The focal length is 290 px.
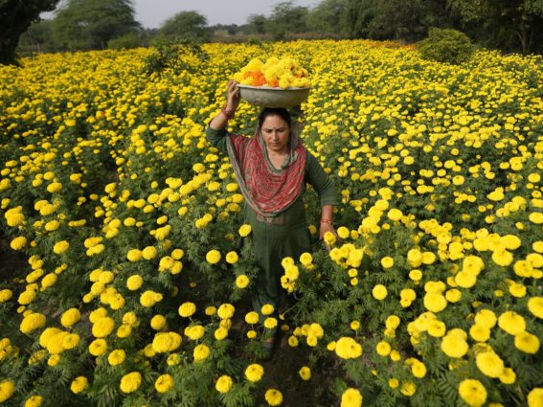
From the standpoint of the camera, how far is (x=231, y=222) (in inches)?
102

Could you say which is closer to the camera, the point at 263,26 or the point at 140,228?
the point at 140,228

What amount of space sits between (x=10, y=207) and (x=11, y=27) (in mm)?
14976

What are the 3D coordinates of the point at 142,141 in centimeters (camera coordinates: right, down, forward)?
(-180, -87, 400)

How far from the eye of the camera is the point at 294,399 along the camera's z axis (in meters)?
2.24

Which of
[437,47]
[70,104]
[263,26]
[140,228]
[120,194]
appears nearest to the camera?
[140,228]

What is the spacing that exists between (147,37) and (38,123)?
32.5 metres

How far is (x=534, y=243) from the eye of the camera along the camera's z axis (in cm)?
181

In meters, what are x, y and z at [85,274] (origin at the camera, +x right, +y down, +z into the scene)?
(-1.64, 0.62, 2.53)

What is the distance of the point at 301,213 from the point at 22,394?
2051 millimetres

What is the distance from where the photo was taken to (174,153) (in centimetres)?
413

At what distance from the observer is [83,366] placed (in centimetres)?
181

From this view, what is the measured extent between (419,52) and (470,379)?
1434 centimetres

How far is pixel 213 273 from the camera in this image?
7.64ft

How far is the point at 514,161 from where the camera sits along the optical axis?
3190 mm

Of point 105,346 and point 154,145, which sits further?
point 154,145

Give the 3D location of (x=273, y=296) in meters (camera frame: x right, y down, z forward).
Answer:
(0.01, 0.81, 2.53)

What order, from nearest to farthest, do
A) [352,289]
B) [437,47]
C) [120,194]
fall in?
[352,289] → [120,194] → [437,47]

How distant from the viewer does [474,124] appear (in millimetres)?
4162

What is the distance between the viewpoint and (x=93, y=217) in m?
4.12

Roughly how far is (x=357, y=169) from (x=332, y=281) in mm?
1907

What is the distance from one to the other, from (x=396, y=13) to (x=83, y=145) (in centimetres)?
2621
